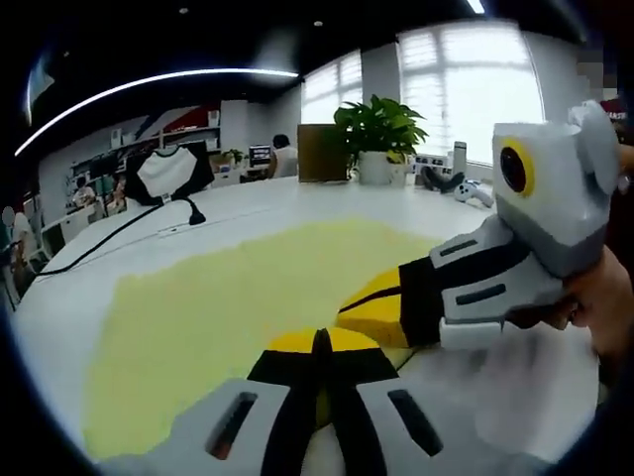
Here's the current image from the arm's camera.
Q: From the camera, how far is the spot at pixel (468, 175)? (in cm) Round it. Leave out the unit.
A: 173
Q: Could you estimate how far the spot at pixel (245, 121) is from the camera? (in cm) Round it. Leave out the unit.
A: 438
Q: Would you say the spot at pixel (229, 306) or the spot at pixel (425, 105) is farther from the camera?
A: spot at pixel (425, 105)
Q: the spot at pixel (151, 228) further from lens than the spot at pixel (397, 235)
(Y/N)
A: Y
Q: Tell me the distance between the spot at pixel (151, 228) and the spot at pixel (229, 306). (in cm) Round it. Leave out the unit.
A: 38
